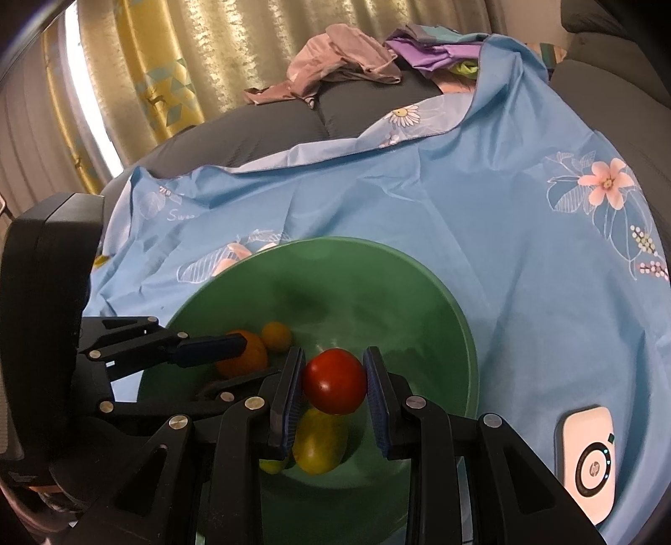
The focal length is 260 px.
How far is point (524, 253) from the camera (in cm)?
23.0
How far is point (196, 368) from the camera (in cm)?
18.0
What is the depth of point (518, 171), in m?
0.341
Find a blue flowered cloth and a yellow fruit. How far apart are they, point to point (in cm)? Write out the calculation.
Blue flowered cloth: pixel (525, 211), depth ≈ 27.9 cm
Yellow fruit: pixel (276, 336), depth ≈ 20.9 cm
Gap across the image ≈ 35.0 cm
Depth gap = 27.9 - 20.9 = 7.0 cm
Distance = sqrt(gap across the image^2 + depth gap^2) = sqrt(35.0^2 + 7.0^2) = 35.7 cm
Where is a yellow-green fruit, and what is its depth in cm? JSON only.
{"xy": [320, 443], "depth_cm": 12.6}
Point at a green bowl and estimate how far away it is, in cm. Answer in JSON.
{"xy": [352, 294], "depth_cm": 19.6}
